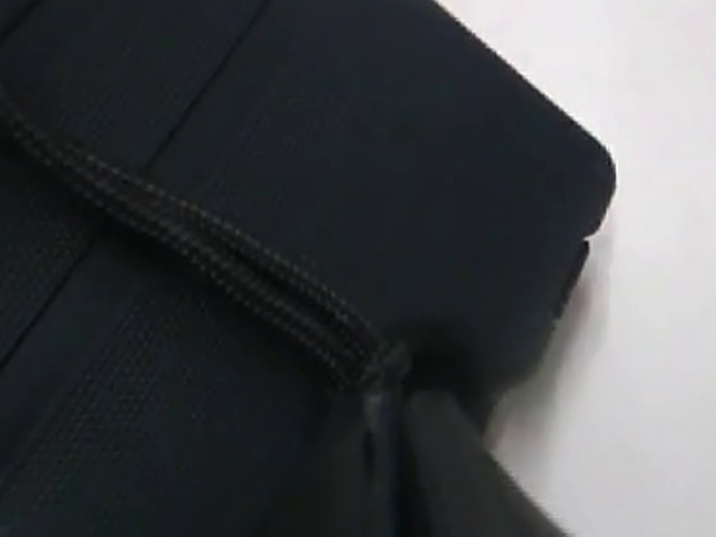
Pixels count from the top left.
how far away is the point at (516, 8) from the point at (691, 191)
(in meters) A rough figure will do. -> 0.11m
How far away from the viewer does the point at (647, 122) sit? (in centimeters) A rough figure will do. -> 33cm
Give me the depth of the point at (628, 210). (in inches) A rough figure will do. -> 12in
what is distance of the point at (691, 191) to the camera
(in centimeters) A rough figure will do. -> 31cm
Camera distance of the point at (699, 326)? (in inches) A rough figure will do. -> 11in
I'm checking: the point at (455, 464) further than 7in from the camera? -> no
